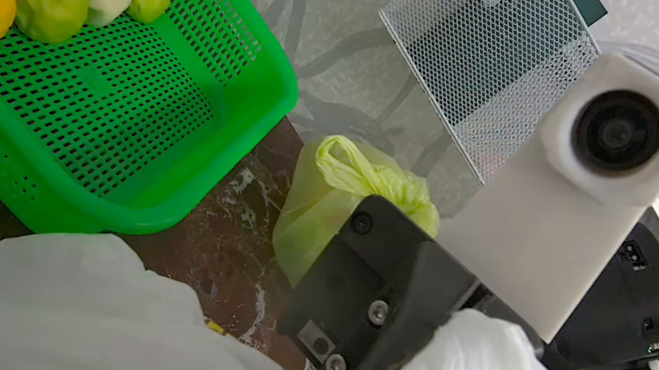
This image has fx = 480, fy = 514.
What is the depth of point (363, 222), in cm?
16.5
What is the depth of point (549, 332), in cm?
14.7
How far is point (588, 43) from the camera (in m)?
0.577
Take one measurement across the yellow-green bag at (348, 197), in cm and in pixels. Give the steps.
Actual span ≈ 16.4 cm
Edges: (276, 223), (414, 174)
Span in pixels = √((414 - 276)² + (223 - 174)²) = 146 px
